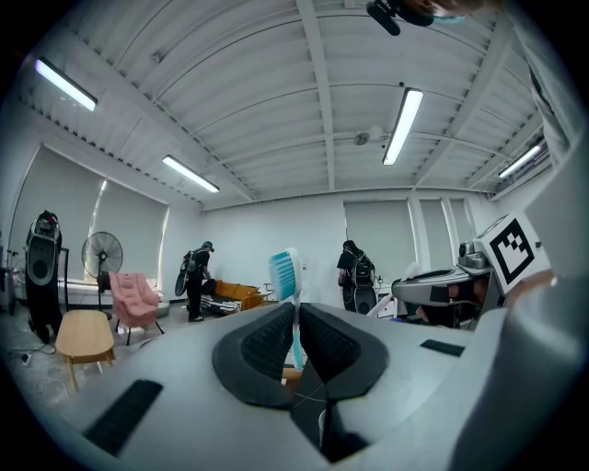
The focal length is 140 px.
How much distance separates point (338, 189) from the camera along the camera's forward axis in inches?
111.64

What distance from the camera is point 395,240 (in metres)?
2.63

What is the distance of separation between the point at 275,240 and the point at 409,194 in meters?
3.29

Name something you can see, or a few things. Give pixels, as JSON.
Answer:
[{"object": "teal toothbrush", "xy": [287, 277]}]

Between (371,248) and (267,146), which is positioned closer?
(267,146)

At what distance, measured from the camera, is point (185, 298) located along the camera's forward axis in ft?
9.83

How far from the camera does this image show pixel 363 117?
1.35 m

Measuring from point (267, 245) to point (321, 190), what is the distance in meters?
1.73

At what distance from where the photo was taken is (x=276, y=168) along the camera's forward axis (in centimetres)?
248.4

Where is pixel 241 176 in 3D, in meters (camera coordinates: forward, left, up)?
(2.659, 1.135, 1.209)

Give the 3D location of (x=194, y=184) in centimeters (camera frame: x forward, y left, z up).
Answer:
(277.6, 241.3, 118.6)

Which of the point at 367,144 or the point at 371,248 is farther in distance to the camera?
the point at 371,248

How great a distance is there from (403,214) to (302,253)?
2.46 metres

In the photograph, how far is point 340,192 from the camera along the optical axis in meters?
3.02

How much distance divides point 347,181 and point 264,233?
7.235 feet

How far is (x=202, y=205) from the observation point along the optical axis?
3794 mm

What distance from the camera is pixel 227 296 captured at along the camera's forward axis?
2.71 m
